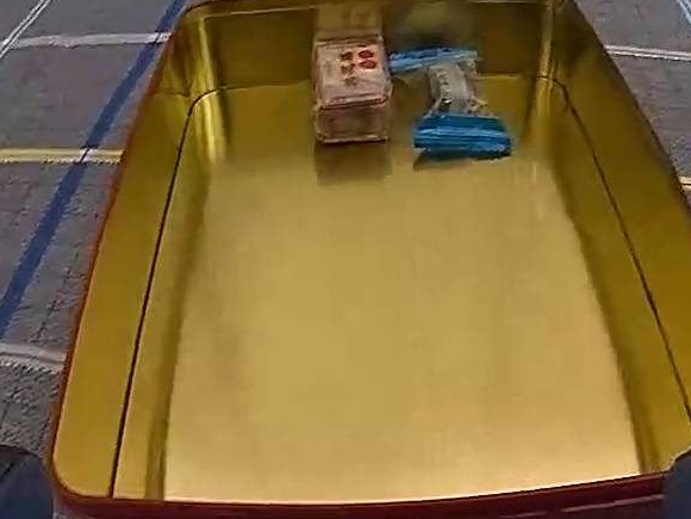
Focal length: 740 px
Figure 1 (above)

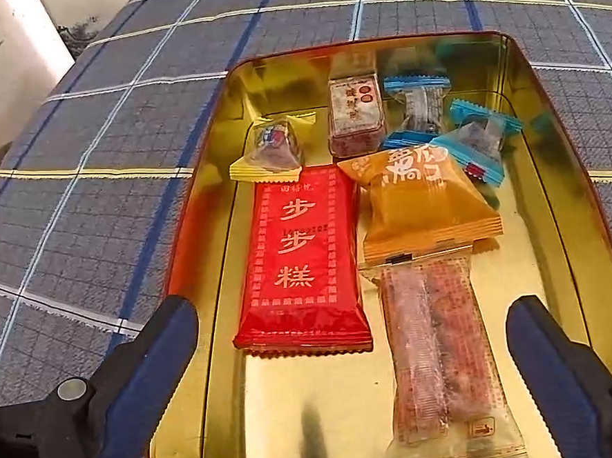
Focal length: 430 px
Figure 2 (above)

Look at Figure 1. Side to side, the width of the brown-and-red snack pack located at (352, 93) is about 3.3 centimetres.
